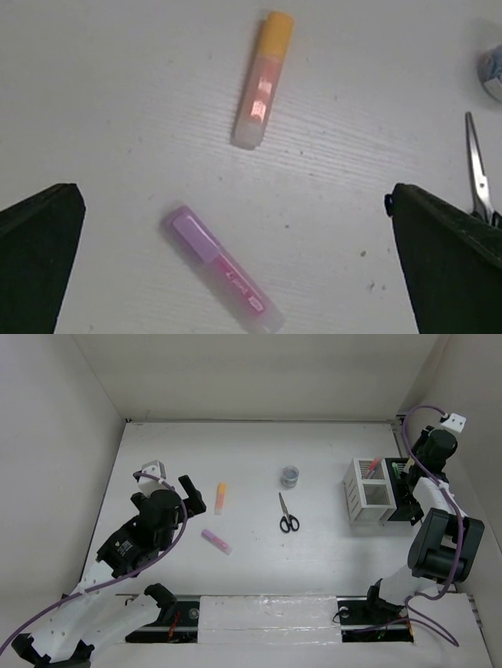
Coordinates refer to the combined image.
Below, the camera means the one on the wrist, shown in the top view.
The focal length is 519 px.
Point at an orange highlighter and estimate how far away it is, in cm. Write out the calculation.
Position in the image: (264, 78)
Opposite edges: (243, 148), (280, 12)
Apparent size = sqrt((280 - 243)^2 + (148 - 12)^2) = 141 px
True size: about 12.0 cm
Depth = focal length * true size / apparent size = 519 * 12.0 / 141 = 44.2 cm
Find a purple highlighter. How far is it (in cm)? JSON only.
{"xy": [220, 269], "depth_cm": 37.9}
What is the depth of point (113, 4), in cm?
41.2
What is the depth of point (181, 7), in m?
0.429
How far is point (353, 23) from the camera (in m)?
0.478
